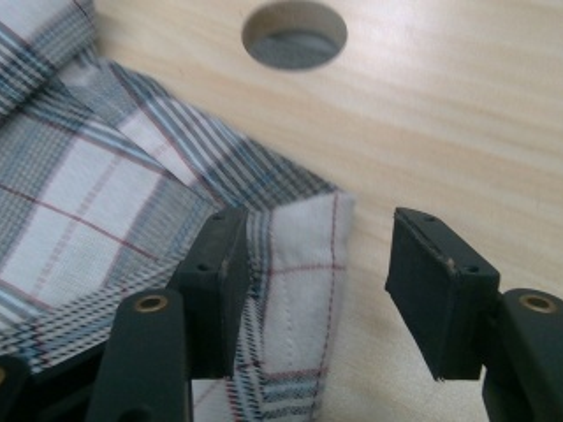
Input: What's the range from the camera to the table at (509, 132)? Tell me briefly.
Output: 15.5 cm.
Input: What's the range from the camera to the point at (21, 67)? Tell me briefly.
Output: 15.8 cm.
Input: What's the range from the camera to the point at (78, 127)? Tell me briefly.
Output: 15.6 cm.
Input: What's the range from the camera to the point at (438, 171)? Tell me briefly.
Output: 14.8 cm.
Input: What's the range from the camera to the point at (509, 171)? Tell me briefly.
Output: 14.7 cm.
